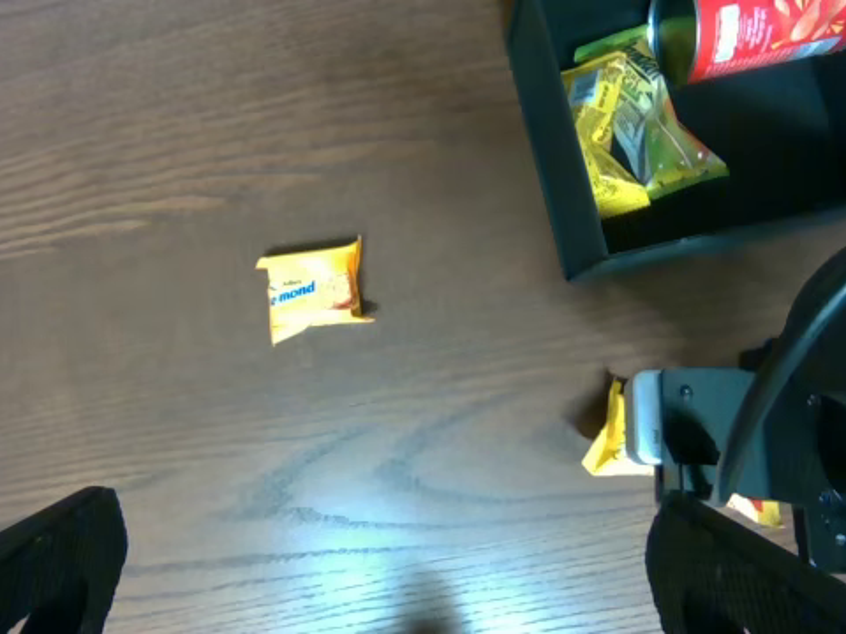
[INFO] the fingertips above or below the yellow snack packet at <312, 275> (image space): below
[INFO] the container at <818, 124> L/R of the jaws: right
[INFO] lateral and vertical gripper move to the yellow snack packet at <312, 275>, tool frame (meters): 0.046 left, 0.072 down
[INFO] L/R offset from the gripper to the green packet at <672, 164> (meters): 0.183 right
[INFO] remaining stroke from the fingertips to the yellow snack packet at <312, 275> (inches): 11.3
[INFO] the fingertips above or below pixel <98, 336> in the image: below
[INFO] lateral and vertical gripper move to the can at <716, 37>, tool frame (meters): 0.197 right, 0.073 up
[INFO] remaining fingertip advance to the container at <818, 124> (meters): 0.332
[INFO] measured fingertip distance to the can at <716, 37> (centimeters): 36.7
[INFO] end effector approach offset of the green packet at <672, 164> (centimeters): 29.5
